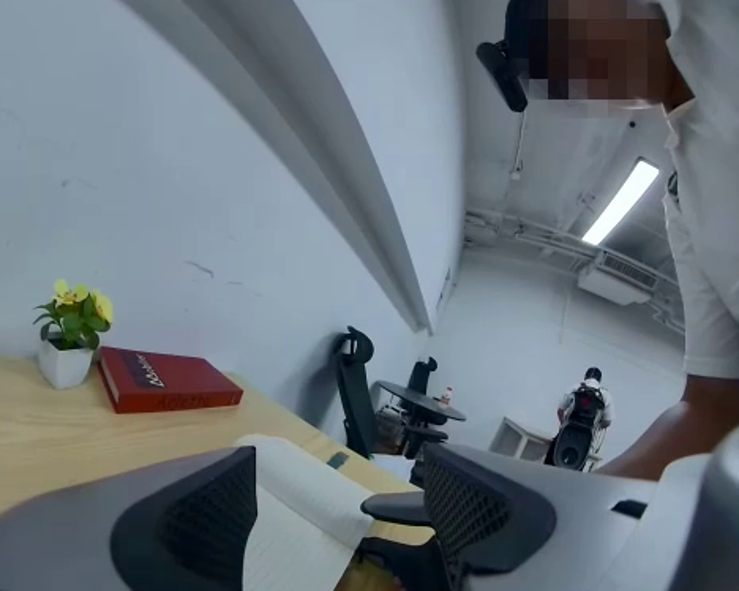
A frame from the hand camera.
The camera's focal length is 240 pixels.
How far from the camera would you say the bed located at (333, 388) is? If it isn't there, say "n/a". n/a
